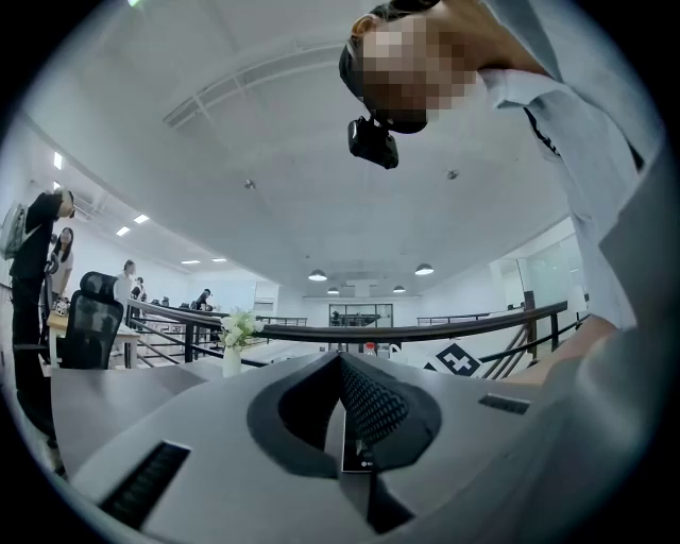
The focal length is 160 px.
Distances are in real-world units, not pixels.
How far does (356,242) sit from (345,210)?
3.998ft

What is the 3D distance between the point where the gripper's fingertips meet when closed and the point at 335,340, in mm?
727

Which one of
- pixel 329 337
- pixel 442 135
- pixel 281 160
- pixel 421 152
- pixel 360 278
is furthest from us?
pixel 360 278

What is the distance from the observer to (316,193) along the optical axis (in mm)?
2978

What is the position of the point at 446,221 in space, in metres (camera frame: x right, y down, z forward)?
(2.529, -1.186, 3.294)

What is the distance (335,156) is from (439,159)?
171.4 centimetres

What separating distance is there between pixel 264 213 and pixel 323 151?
75.03 inches

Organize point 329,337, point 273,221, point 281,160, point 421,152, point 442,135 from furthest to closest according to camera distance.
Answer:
point 273,221, point 281,160, point 421,152, point 442,135, point 329,337

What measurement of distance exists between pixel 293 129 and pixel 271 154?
590 millimetres

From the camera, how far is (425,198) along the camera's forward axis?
9.264 ft

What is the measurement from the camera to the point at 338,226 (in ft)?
12.629

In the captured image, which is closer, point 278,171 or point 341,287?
point 278,171

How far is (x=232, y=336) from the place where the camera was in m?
0.480

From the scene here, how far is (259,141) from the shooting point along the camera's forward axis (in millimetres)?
1913

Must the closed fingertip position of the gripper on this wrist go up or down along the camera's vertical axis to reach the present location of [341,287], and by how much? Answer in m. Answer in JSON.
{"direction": "down", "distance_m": 0.601}

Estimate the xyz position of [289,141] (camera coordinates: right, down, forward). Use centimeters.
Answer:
(-76.6, -198.6, 199.9)

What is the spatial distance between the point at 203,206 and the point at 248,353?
10.805ft

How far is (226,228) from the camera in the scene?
2689mm

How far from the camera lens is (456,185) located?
94.59 inches

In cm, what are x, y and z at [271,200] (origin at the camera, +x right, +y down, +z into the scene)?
(-143.1, -150.0, 305.8)

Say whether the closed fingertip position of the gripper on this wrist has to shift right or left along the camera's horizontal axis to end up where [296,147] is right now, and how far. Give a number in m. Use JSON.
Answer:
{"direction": "left", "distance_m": 0.676}

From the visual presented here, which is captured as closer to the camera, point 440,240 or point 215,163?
point 215,163

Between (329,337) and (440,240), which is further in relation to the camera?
(440,240)

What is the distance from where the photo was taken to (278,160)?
2288 millimetres

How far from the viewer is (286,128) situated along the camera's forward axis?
1.781 metres

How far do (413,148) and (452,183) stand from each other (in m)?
1.061

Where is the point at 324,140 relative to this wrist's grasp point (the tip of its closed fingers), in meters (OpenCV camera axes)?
(-0.236, -2.036, 1.917)
